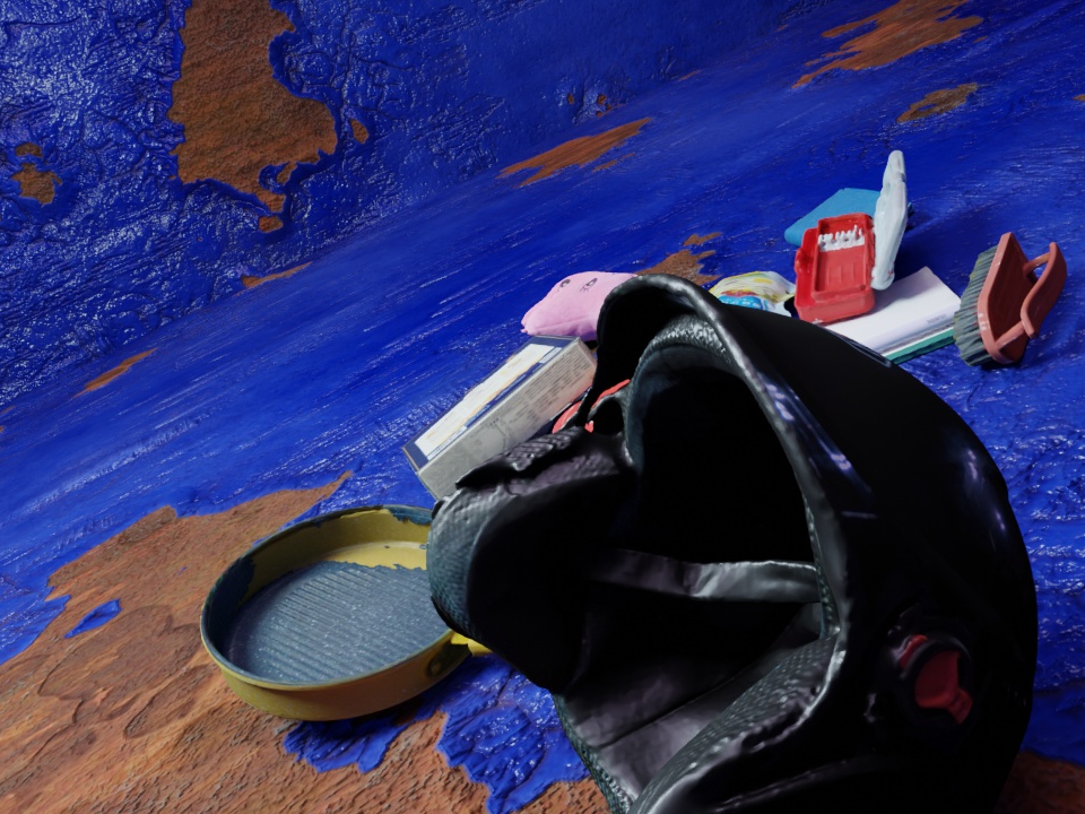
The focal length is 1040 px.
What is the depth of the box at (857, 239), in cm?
101.1
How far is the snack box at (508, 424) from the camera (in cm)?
95.3
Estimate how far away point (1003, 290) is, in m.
0.79
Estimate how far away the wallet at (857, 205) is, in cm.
118.1
